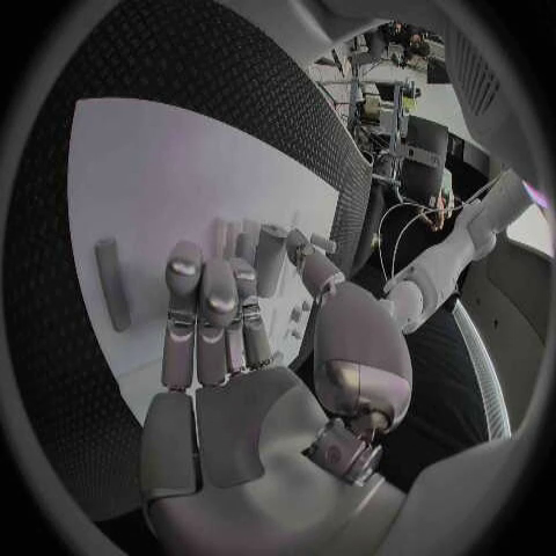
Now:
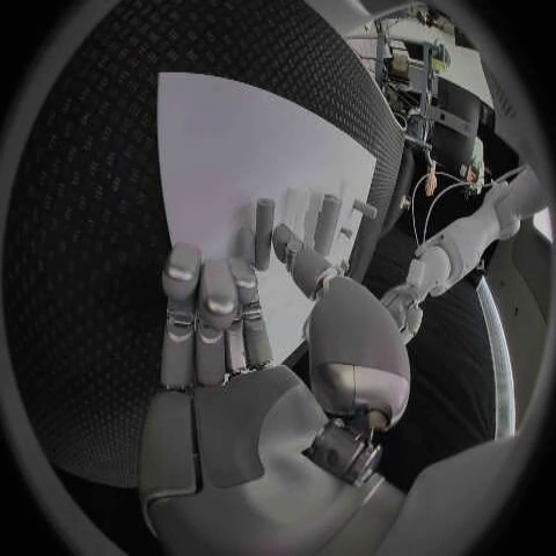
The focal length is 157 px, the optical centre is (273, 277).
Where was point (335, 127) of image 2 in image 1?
[283, 154]
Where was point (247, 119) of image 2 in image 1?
[161, 142]
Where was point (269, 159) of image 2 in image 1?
[189, 187]
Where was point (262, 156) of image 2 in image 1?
[179, 184]
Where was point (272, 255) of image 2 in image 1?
hidden
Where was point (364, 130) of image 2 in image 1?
[323, 161]
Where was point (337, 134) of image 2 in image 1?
[286, 162]
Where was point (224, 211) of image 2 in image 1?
[133, 246]
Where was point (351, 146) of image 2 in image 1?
[306, 177]
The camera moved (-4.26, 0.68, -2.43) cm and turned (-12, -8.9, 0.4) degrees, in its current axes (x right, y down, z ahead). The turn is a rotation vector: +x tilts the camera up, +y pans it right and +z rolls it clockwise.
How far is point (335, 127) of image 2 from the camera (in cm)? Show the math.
Match in image 1: (283, 154)
Lens distortion: too large to triangulate
Estimated depth ≈ 14.7 cm
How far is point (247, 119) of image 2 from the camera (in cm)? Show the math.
Match in image 1: (161, 142)
Lens distortion: too large to triangulate
Estimated depth ≈ 8.8 cm
